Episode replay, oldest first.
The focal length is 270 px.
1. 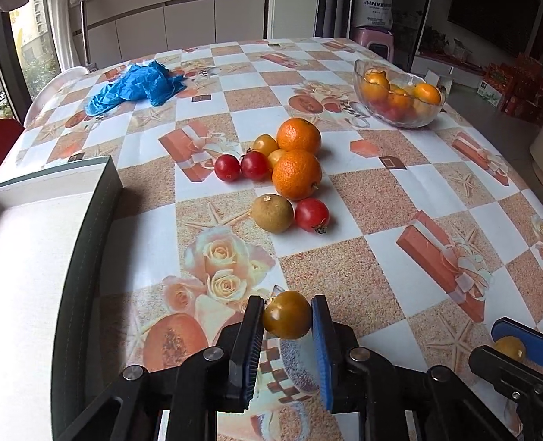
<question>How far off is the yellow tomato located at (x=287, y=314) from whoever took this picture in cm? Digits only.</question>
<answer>10</answer>
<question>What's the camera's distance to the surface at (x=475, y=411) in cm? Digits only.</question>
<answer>4</answer>
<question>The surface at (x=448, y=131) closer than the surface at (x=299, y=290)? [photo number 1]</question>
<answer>no</answer>
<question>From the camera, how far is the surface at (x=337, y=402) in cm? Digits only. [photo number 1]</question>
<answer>6</answer>
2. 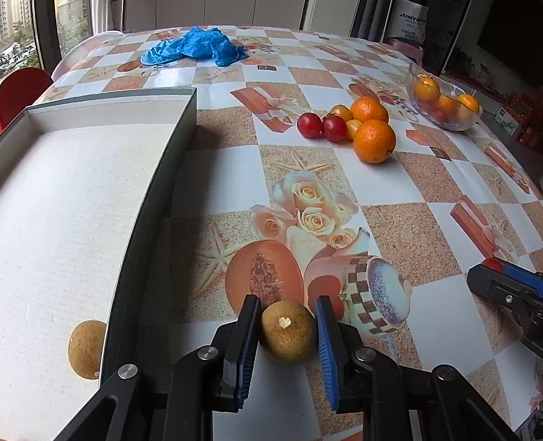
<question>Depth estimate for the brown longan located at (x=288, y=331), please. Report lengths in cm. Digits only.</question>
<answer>10</answer>
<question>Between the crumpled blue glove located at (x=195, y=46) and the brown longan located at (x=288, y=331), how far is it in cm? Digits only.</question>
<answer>38</answer>
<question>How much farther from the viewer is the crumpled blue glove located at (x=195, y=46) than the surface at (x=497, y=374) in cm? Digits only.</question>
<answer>21</answer>
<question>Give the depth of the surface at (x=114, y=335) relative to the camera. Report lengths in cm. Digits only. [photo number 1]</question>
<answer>13</answer>
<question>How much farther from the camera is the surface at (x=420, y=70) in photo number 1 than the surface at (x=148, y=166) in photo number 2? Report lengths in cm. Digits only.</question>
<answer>170</answer>
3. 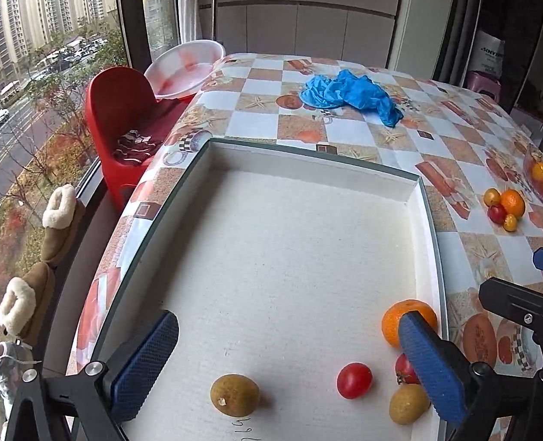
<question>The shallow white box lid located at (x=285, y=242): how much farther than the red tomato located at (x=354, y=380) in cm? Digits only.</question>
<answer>8</answer>
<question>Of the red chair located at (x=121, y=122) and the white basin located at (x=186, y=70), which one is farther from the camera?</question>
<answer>white basin</answer>
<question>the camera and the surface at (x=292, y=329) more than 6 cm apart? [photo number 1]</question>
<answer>yes</answer>
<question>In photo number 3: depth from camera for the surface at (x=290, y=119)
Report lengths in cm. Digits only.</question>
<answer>34</answer>
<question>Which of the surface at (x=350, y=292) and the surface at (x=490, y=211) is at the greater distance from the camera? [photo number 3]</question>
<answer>surface at (x=490, y=211)</answer>
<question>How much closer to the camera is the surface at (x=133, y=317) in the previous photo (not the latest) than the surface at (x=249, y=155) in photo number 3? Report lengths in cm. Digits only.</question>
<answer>15</answer>
